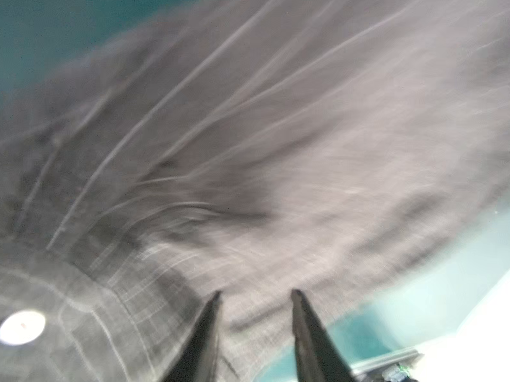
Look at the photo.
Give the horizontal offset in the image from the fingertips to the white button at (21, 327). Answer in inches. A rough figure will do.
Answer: left 4 inches
